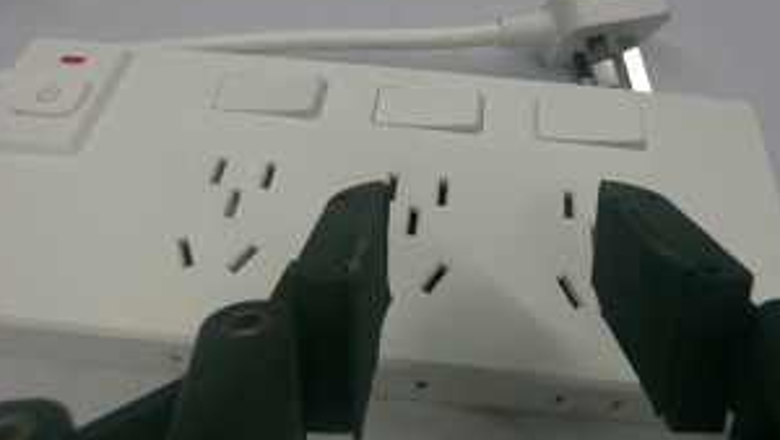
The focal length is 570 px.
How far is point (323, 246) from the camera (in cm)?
7.5
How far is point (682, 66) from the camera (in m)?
0.202
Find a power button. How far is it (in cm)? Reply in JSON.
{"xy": [50, 92], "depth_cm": 15.1}
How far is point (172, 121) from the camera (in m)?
0.150
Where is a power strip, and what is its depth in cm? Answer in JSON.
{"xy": [115, 212], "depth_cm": 13.4}
